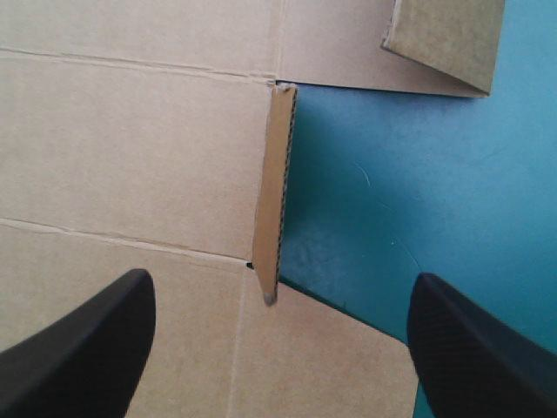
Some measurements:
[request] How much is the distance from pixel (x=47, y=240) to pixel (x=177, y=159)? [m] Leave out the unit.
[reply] 0.097
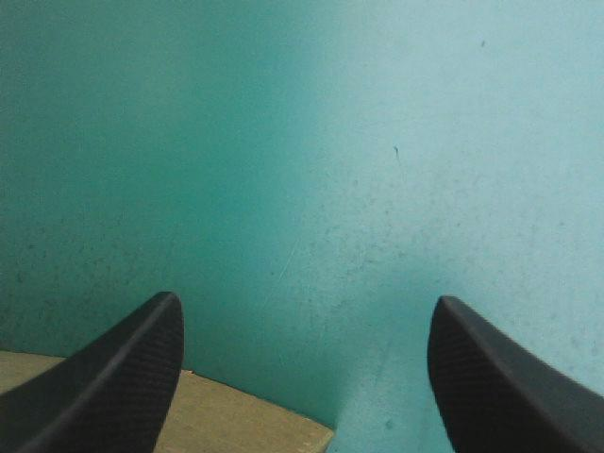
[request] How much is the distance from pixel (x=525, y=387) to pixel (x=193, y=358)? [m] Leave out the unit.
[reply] 0.279
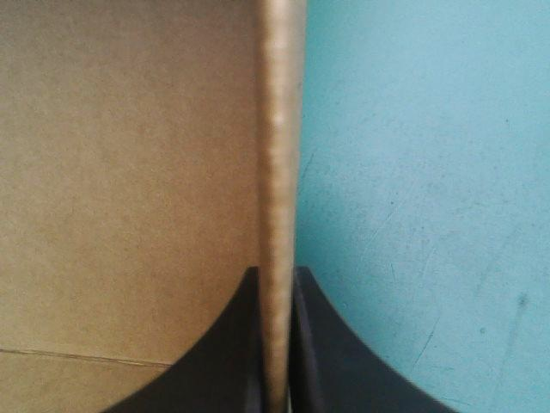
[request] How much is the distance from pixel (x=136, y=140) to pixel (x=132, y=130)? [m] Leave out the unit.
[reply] 0.004
